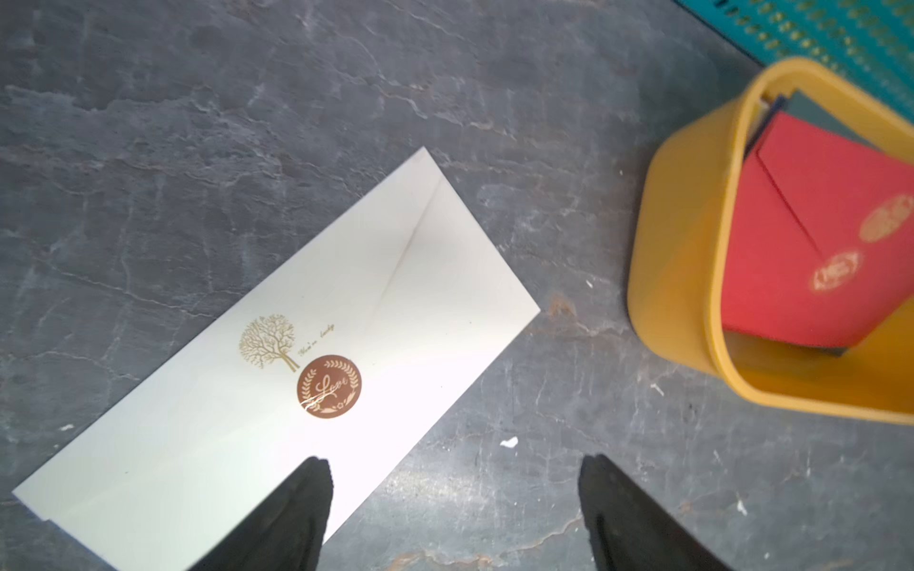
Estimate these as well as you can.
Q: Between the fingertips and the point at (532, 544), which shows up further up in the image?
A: the fingertips
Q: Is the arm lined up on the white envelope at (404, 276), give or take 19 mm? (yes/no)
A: no
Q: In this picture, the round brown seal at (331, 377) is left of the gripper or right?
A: left
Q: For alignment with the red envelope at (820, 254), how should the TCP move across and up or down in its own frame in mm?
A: right by 194, up by 27
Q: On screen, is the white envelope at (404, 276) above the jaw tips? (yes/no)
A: yes
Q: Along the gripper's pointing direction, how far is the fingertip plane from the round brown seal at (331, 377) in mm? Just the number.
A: 62
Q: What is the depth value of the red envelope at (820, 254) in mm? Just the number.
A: 169
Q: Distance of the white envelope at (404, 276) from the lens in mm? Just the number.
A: 170
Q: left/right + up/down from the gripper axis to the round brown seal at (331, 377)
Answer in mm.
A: left by 61, down by 22
